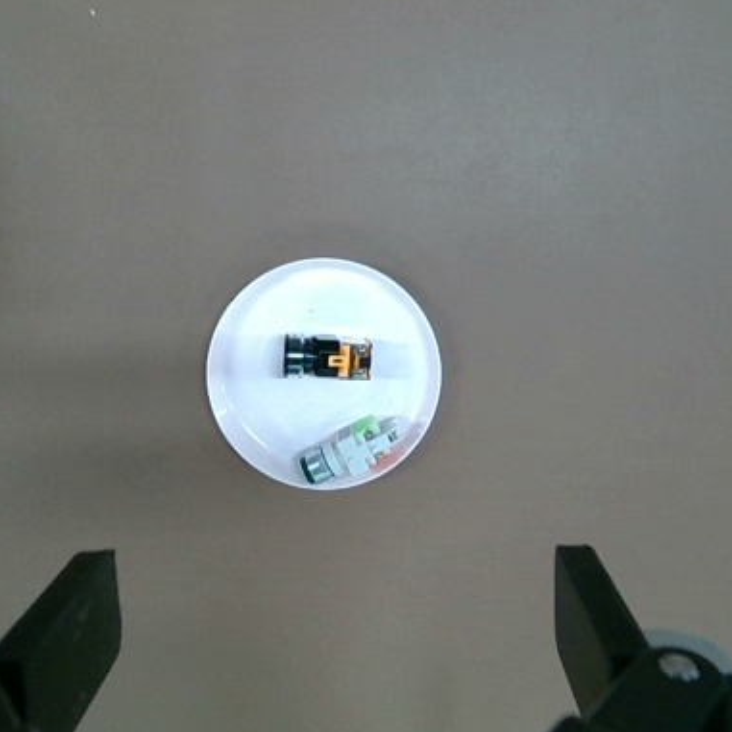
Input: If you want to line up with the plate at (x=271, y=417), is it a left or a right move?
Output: Left, judging by the image.
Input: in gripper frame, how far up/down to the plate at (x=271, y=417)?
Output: Shift 9.2 cm down.
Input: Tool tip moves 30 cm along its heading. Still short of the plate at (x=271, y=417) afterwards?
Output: Yes
